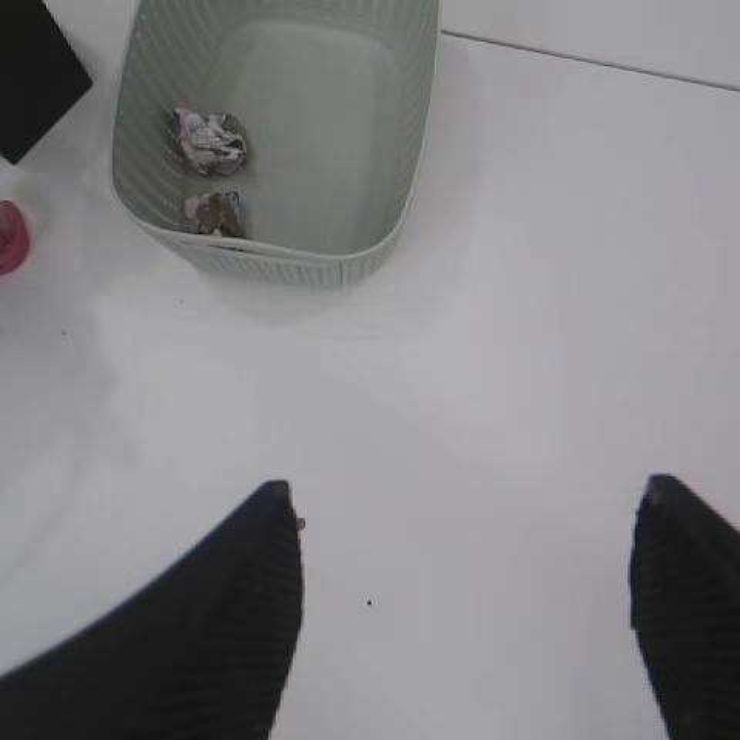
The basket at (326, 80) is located 43.6 cm from the end effector's fingertips.
